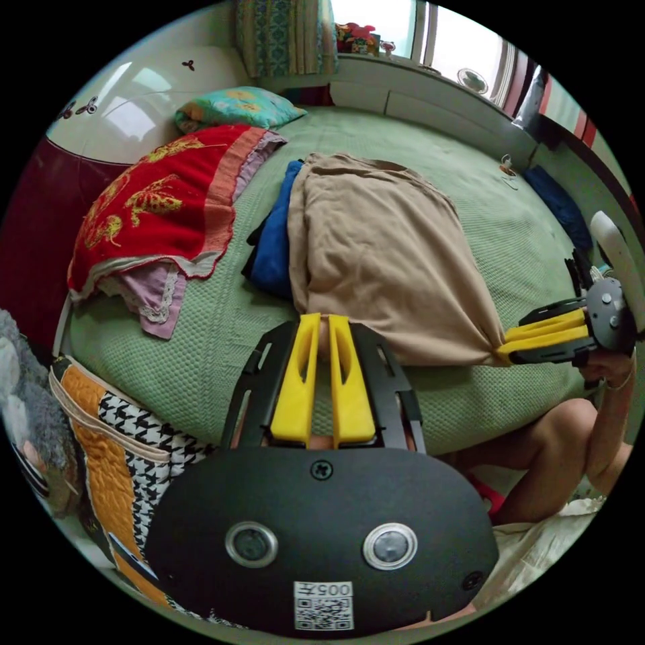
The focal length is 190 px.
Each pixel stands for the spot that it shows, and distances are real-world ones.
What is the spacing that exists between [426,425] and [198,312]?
405mm

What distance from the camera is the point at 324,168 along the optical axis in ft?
1.029

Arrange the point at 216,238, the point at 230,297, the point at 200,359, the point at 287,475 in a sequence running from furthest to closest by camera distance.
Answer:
the point at 216,238
the point at 230,297
the point at 200,359
the point at 287,475

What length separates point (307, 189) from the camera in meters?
0.291

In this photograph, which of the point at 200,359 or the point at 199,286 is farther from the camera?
the point at 199,286

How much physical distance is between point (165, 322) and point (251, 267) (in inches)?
6.92

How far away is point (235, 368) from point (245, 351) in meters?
0.028

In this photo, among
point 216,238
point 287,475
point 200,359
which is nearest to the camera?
point 287,475

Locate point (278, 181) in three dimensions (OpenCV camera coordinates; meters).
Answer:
(-0.121, -0.378, 0.397)

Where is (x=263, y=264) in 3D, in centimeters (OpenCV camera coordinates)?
(-9.1, -9.1, 25.9)

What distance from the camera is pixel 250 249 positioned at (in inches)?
12.40

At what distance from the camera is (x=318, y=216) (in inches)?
10.31

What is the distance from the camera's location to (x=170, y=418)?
0.219 m

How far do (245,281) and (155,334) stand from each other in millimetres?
183

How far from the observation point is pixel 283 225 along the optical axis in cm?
27.4

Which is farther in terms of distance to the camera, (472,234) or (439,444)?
(472,234)

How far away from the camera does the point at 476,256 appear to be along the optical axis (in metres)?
0.332

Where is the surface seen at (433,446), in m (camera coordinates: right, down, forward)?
(0.186, 0.206, 0.254)

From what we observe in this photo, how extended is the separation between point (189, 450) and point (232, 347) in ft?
0.784

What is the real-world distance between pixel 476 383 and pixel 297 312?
13.25 inches

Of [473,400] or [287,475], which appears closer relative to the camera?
[287,475]

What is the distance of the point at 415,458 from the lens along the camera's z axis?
0.048 m

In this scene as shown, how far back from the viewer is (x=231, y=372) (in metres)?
0.242
